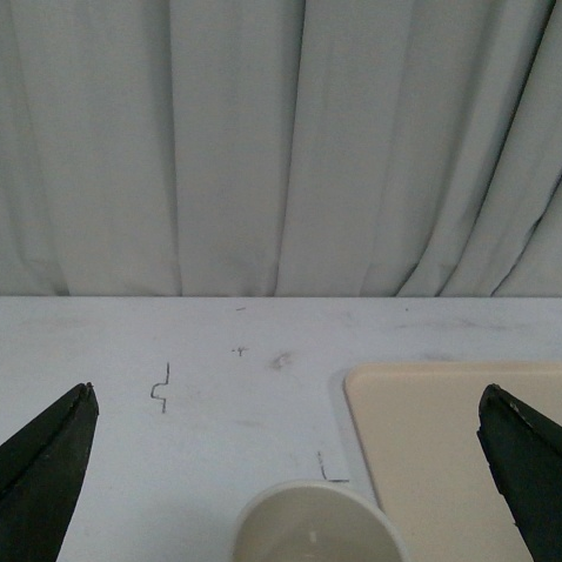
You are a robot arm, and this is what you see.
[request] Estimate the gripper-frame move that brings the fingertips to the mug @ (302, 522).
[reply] 33 mm to the right / 204 mm down / 103 mm forward.
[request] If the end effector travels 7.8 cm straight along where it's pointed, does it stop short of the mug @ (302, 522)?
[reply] Yep.
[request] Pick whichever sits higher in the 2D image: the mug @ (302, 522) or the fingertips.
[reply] The fingertips.
